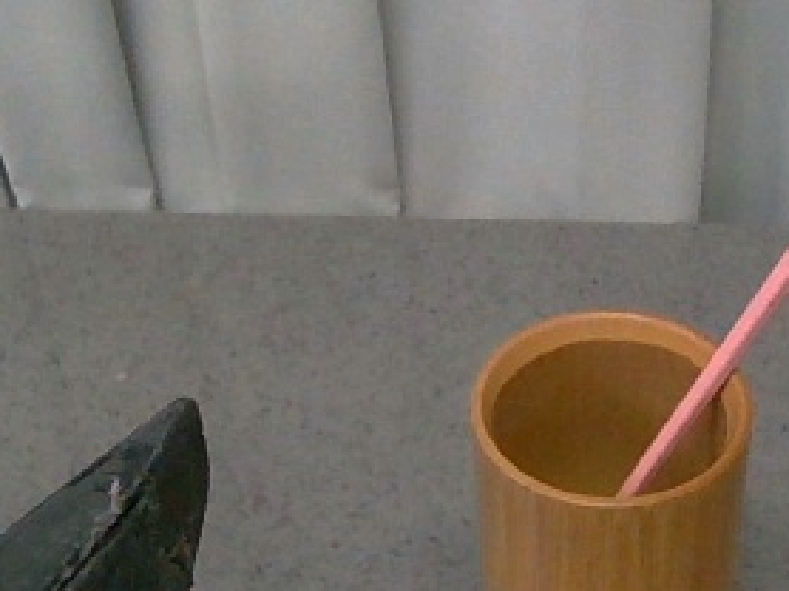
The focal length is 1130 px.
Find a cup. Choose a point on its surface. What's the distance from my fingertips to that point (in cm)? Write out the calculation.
Where the fingertips would meet: pixel (644, 429), depth ~ 10.0 cm
Cup: pixel (605, 589), depth ~ 31.1 cm
Ahead = object depth - fingertip depth = 31.1 - 10.0 = 21.1 cm
Right of the fingertips ~ 0.6 cm
Down from the fingertips ~ 9.1 cm
Straight-line distance = sqrt(ahead**2 + right**2 + down**2) = sqrt(21.1**2 + 0.6**2 + 9.1**2) = 23.0 cm
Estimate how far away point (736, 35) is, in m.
0.619
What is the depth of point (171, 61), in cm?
61.2
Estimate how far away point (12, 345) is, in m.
0.546
